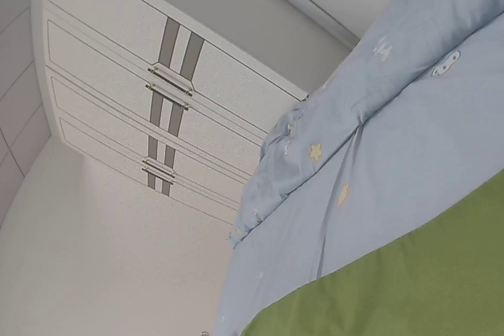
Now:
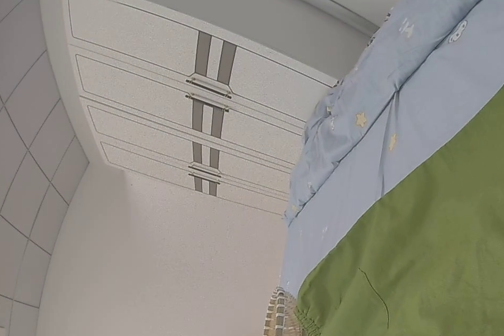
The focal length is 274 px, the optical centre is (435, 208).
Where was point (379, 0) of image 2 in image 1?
[368, 14]
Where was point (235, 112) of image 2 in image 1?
[194, 112]
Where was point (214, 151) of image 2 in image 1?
[169, 148]
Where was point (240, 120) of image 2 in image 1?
[199, 121]
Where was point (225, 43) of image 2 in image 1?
[192, 34]
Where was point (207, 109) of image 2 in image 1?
[167, 104]
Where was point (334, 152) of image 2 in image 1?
[283, 183]
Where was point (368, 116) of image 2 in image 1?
[324, 149]
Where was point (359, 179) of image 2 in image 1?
[301, 228]
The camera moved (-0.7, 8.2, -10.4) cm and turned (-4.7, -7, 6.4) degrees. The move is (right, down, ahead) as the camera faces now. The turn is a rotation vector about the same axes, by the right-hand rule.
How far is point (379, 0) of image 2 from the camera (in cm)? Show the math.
In image 1: (368, 14)
Lens distortion: too large to triangulate
Depth ≈ 123.3 cm
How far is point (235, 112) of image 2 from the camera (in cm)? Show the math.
In image 1: (194, 112)
Lens distortion: too large to triangulate
Depth ≈ 117.7 cm
